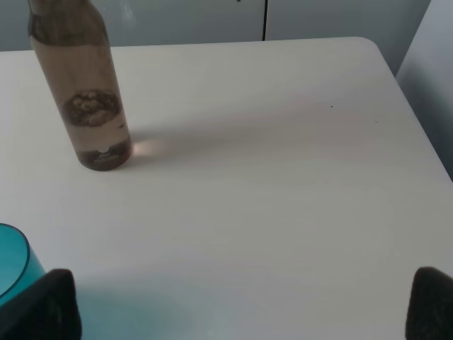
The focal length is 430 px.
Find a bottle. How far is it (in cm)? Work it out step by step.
Pixel: (66, 28)
Opposite edges: (50, 89), (115, 74)
Span in the image = sqrt((115 - 50)^2 + (89 - 74)^2) = 67 px
Real span ≈ 5.8 cm
Distance from the camera = focal length * real span / span in the image = 430 * 5.8 / 67 = 37.2 cm
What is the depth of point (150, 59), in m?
0.627
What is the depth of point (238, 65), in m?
0.625
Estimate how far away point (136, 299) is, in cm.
38.6
